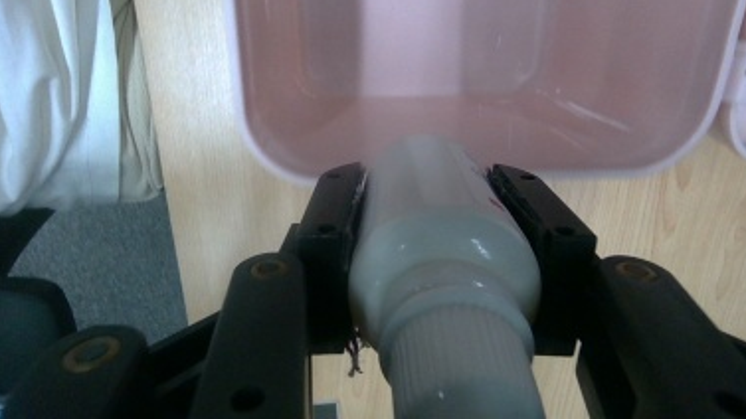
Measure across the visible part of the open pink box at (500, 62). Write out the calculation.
Real size ≈ 15.8 cm
Edges: (240, 62), (731, 62)
Size in pixels = 731 − 240 = 491 px
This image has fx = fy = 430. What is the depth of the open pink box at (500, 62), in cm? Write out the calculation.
Depth = focal length × real size ÷ size in pixels = 430 × 15.8 ÷ 491 = 13.8 cm
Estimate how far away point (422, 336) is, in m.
0.060
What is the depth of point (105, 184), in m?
0.320
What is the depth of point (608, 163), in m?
0.156
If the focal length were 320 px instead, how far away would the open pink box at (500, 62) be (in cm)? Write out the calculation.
Depth = focal length × real size ÷ size in pixels = 320 × 15.8 ÷ 491 = 10.3 cm
